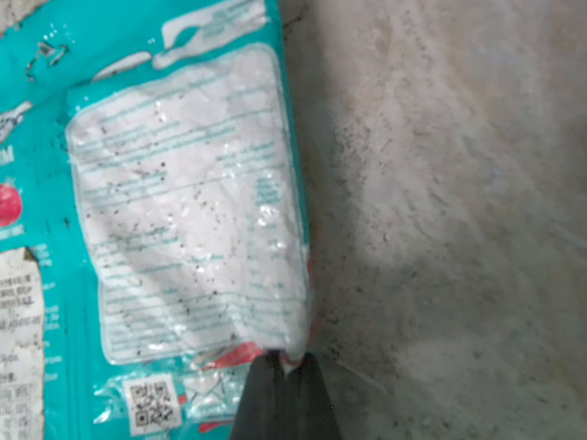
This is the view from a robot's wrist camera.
How far off is the spot at (x=240, y=35) from whoever took this picture, in centimeters? Answer in a sentence.
Answer:
Its depth is about 9.1 centimeters.
How far off is the spot at (x=449, y=203) from whoever took this picture, in centimeters? Answer in a sentence.
Answer:
Its depth is about 9.3 centimeters.
How far off is the spot at (x=382, y=313) from whoever took this picture, in centimeters? Answer in a sentence.
Answer:
Its depth is about 9.9 centimeters.
How far off is the spot at (x=338, y=78) from whoever took this picture, in centimeters? Answer in a sentence.
Answer:
Its depth is about 9.9 centimeters.
How far off is the spot at (x=261, y=430) from whoever took this picture, in centimeters? Answer in a sentence.
Answer:
Its depth is about 7.4 centimeters.
How far off is the spot at (x=62, y=264) from whoever took this picture, in centimeters? Answer in a sentence.
Answer:
Its depth is about 10.9 centimeters.
Estimate the distance from the camera to the spot at (x=169, y=295). Use centimeters. Tell me briefly.
Answer:
Looks like 10.0 centimeters.
